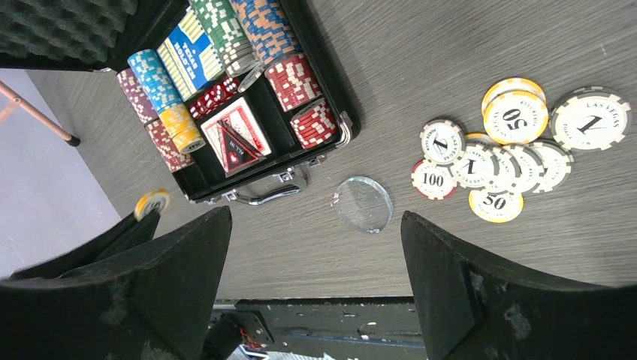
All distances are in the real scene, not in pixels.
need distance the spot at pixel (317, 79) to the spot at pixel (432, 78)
9.4 centimetres
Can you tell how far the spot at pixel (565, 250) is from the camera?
25.4 centimetres
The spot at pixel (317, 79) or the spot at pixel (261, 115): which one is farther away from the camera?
The spot at pixel (261, 115)
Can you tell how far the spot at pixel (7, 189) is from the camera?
65.3 centimetres
